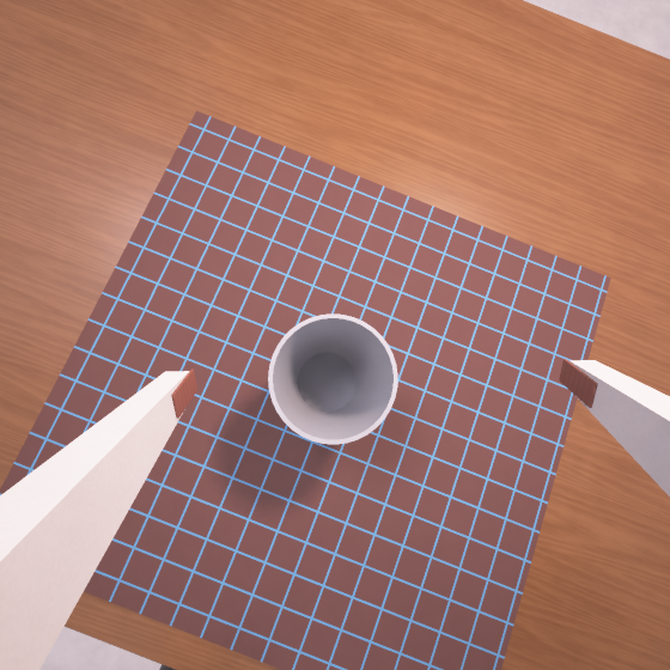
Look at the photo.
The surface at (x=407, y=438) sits 35.9 cm from the camera.
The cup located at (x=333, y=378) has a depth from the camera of 35.9 cm.
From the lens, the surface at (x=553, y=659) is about 34.1 cm away.
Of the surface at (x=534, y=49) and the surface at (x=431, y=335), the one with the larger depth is the surface at (x=534, y=49).
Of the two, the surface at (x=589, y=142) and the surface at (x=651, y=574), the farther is the surface at (x=589, y=142).
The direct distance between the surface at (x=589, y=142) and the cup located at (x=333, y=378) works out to 38.5 cm.
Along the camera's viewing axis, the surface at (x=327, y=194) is 39.1 cm out.
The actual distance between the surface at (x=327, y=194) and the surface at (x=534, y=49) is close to 30.1 cm.
